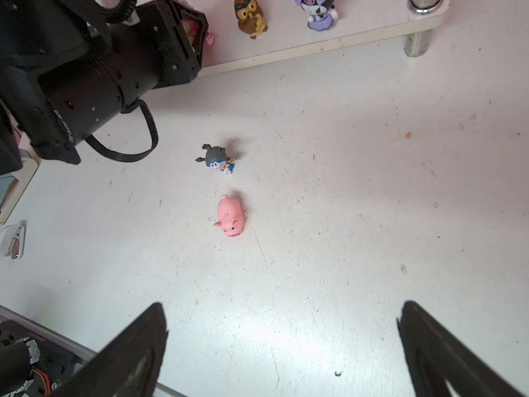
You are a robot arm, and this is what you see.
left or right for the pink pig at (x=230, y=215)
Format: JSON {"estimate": "left"}
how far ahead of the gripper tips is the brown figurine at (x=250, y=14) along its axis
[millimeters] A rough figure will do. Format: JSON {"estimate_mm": 263}
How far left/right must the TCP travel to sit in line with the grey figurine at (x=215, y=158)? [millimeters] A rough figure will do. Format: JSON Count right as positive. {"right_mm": -88}
